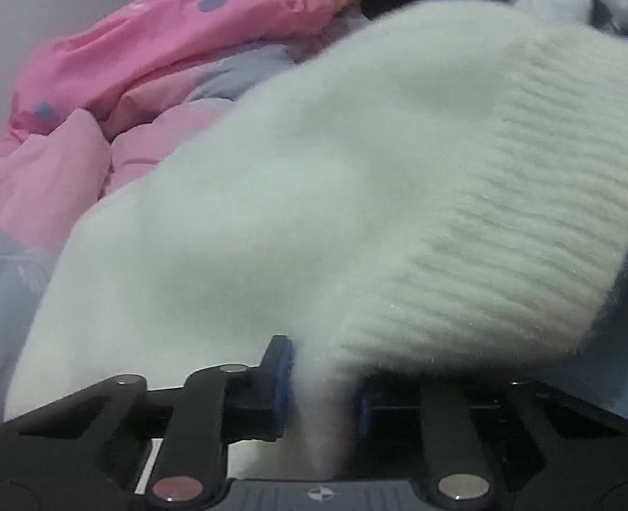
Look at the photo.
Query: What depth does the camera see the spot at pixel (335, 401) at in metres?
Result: 0.102 m
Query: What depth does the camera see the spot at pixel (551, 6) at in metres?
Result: 0.178 m
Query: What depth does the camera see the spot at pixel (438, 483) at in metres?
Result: 0.062 m
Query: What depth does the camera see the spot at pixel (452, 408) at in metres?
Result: 0.081 m
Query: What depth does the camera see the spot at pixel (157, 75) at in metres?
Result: 0.713 m
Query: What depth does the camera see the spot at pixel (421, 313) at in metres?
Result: 0.098 m
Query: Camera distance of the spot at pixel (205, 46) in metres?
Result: 0.718 m
